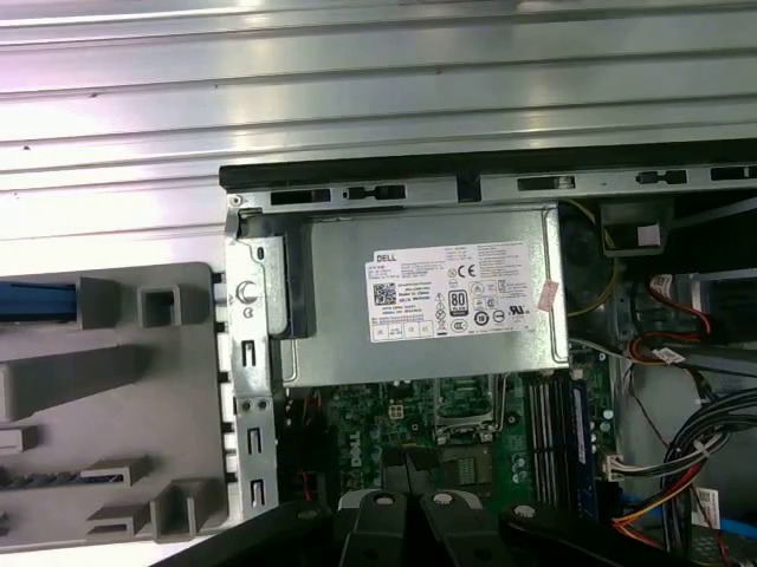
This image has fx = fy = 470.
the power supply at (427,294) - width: 3.1 inches
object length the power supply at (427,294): 4.5 inches
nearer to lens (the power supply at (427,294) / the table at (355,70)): The power supply
